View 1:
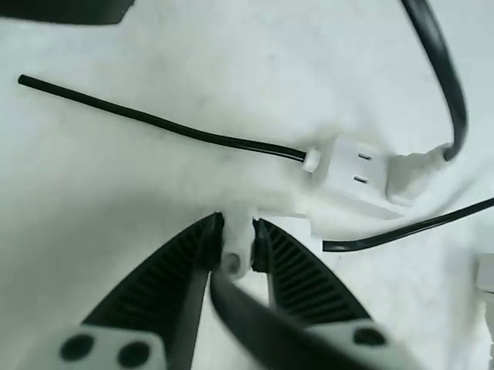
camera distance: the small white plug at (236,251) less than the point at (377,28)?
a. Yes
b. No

a

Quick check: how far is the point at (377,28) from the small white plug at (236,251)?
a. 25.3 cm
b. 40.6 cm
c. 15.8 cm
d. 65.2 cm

c

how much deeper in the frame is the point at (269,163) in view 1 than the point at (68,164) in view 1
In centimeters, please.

2.3 cm.

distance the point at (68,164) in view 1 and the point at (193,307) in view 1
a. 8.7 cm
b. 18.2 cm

a

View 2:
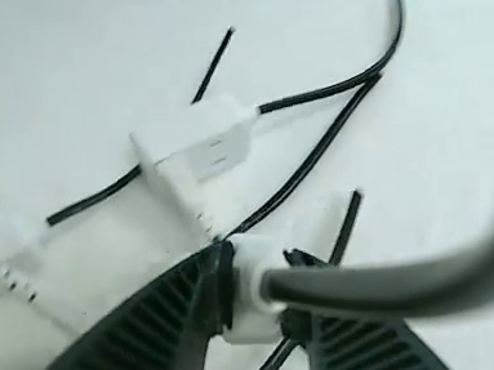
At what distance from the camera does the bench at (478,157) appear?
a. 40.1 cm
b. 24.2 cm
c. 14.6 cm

b

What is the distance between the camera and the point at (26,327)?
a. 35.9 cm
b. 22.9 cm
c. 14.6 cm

b

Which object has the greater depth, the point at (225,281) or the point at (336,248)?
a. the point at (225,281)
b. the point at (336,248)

b

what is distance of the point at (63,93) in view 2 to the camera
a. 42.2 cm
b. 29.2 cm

b

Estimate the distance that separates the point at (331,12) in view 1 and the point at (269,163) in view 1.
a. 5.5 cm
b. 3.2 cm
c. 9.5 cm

c

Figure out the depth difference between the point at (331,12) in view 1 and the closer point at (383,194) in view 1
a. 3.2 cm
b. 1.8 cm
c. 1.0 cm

a

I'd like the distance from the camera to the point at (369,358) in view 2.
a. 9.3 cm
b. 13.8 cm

a

